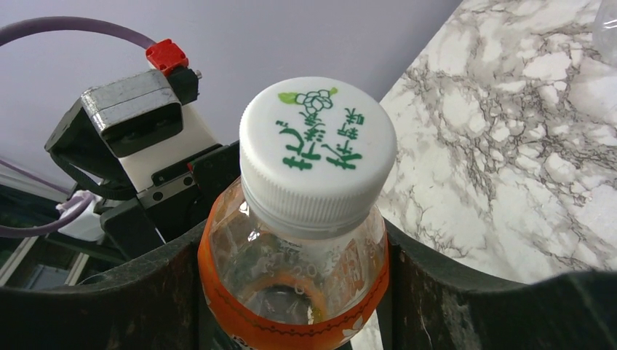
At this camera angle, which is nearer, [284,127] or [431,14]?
[284,127]

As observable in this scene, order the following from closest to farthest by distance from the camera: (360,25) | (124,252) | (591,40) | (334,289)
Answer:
(334,289) → (124,252) → (591,40) → (360,25)

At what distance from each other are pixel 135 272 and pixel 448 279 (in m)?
0.075

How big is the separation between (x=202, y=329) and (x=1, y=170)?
835mm

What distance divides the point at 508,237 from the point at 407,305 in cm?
33.7

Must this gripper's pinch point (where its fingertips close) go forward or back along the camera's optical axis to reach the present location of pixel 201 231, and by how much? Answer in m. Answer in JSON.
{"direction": "back", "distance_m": 0.036}

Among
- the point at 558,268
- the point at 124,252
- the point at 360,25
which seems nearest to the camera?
the point at 124,252

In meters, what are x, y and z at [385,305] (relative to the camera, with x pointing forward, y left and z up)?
(0.109, -0.026, -0.044)

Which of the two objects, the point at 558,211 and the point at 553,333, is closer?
the point at 553,333

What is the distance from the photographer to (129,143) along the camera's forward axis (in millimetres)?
170

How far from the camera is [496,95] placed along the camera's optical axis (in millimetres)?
446

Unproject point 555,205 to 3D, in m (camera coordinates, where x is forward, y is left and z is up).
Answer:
(0.330, -0.259, -0.030)

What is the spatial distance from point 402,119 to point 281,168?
570 millimetres

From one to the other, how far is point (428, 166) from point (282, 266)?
0.453 metres

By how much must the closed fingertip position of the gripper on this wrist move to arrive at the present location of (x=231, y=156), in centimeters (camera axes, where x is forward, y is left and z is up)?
(5.7, 4.5, 3.2)

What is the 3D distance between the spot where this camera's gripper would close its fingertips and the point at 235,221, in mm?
57

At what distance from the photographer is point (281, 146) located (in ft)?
0.238

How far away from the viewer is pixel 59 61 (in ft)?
1.891

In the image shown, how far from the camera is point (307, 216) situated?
7.3cm

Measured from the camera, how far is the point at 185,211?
0.668 ft

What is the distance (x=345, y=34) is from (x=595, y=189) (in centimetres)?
49.2

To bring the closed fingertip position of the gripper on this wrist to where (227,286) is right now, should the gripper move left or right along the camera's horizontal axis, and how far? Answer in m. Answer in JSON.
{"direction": "left", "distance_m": 0.018}

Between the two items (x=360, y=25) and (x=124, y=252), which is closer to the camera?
(x=124, y=252)

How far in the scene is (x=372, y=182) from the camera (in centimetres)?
7.1

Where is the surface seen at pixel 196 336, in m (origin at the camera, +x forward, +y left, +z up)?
(0.099, 0.036, -0.050)

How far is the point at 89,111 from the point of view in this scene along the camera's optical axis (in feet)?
0.505

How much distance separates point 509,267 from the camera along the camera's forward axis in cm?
34.4
